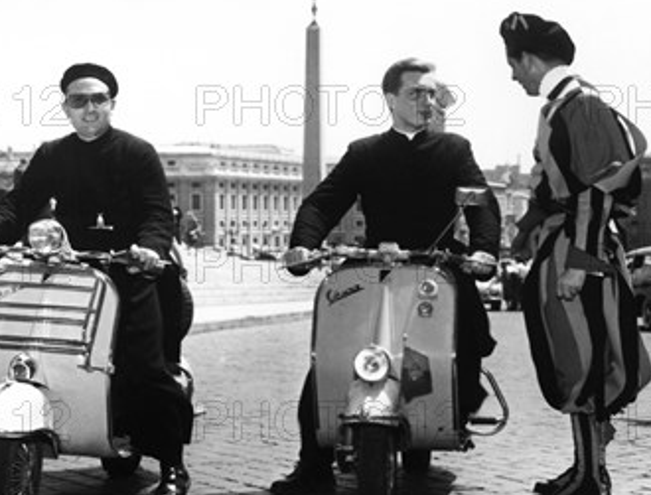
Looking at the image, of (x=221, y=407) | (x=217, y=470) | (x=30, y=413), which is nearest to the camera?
(x=30, y=413)

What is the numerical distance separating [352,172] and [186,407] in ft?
4.21

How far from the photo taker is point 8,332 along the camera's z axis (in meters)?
6.08

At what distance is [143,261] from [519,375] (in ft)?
26.4

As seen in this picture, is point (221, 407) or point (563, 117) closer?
point (563, 117)

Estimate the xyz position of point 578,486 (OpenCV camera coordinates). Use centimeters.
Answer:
(103, 97, 613)

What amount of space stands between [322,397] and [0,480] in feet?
4.49

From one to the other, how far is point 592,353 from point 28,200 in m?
2.49

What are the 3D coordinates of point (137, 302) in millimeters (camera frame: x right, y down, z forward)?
(-786, 230, 6365)

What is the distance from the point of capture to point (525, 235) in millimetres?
6513

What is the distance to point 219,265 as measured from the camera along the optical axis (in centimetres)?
4949

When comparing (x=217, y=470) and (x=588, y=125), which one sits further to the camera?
(x=217, y=470)

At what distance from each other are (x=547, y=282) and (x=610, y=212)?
1.28 ft

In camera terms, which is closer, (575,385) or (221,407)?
(575,385)

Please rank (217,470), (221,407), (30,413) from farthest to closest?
(221,407) → (217,470) → (30,413)

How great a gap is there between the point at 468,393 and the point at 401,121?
1.26 metres

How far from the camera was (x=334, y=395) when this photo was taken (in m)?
6.28

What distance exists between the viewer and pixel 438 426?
6.17 meters

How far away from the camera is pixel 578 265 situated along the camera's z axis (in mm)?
6079

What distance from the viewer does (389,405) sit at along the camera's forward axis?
593 centimetres

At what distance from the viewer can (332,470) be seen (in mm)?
6847

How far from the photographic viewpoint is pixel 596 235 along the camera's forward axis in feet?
19.9

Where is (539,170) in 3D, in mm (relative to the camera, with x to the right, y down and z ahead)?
(885, -318, 6221)
